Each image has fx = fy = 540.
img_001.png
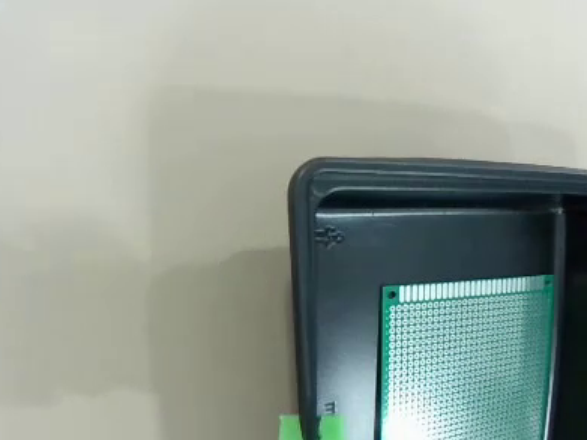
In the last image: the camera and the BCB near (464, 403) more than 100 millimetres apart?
yes
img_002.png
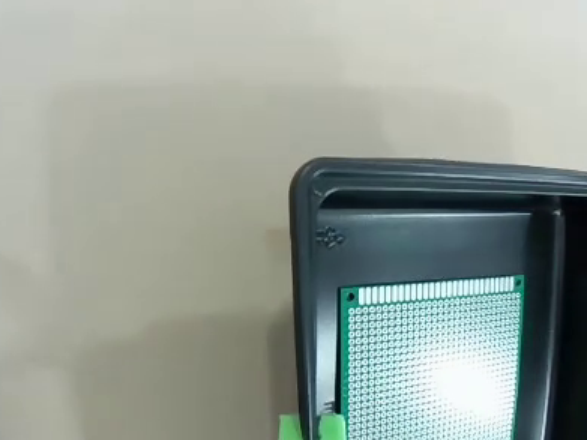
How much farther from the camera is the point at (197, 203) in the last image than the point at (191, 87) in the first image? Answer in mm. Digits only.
32
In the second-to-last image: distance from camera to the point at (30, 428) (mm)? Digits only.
159
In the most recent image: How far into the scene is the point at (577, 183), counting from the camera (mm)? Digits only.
155
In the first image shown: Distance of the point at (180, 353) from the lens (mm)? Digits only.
175
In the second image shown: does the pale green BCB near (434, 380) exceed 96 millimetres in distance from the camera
yes
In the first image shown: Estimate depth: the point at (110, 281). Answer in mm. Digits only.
168
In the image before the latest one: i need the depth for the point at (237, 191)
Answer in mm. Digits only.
180
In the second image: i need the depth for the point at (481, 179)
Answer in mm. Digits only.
141
